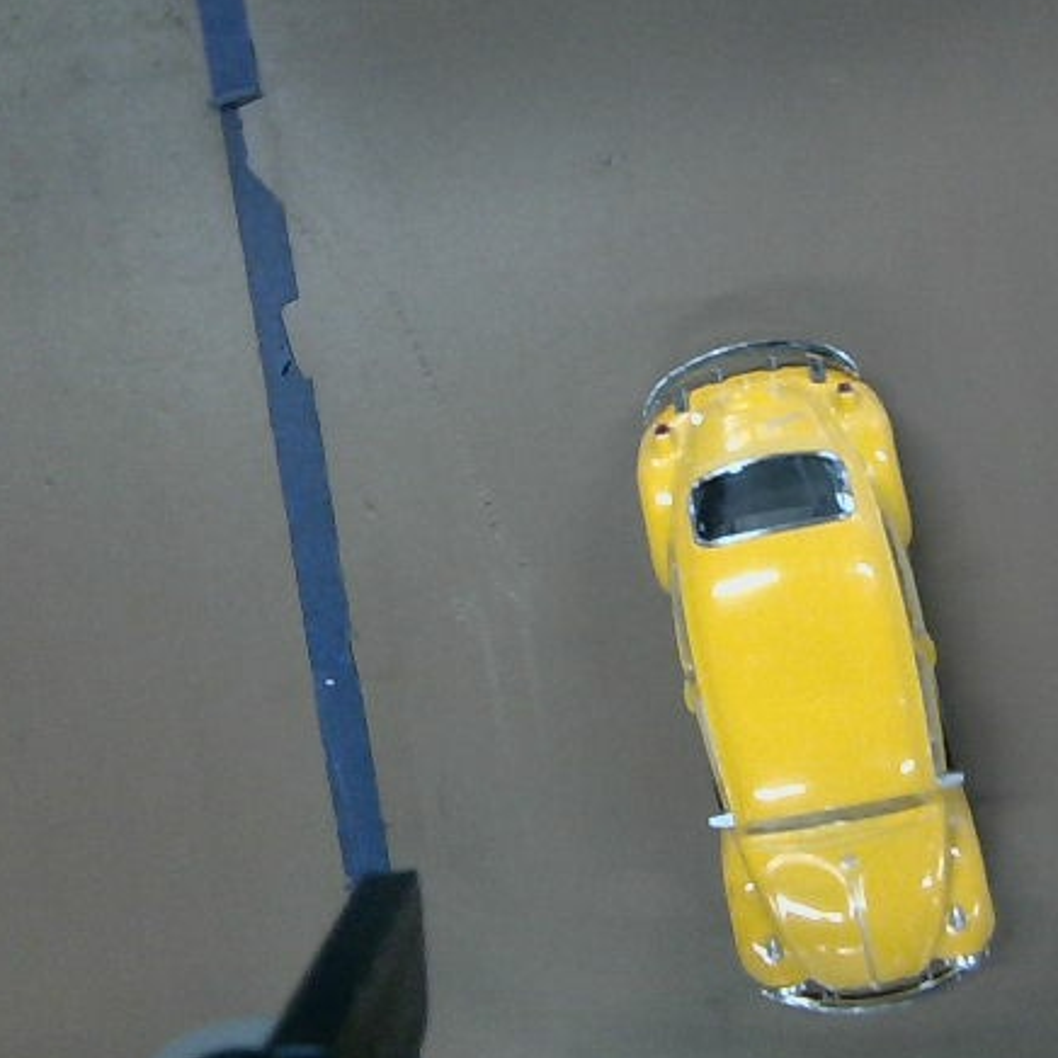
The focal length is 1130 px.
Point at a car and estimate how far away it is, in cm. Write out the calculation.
Position in the image: (770, 471)
Edge pixels: (739, 346), (882, 1000)
Apparent span = √((882 - 739)² + (1000 - 346)²) = 669 px
Actual span ≈ 12.2 cm
Depth = focal length × actual span / apparent span = 1130 × 12.2 / 669 = 20.6 cm
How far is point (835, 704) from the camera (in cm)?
18.5
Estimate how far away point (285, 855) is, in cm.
23.7
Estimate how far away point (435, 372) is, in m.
0.228
